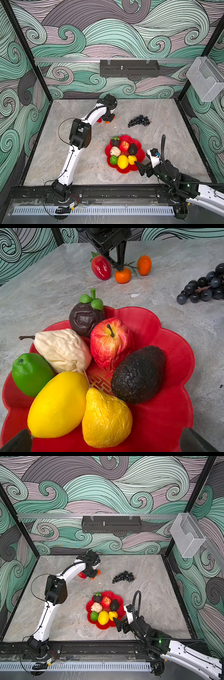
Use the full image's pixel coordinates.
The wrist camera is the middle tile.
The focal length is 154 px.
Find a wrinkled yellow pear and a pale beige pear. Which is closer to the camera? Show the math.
Wrinkled yellow pear: at (106, 420), depth ≈ 15.6 cm
Pale beige pear: at (62, 351), depth ≈ 21.8 cm
Comparison: 15.6 < 21.8
Closer: wrinkled yellow pear
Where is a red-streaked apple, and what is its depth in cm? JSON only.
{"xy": [108, 343], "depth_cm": 20.2}
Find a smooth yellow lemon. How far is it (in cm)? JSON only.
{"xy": [57, 404], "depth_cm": 17.1}
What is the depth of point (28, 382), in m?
0.198
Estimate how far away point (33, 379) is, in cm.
19.9
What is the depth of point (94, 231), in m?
0.299
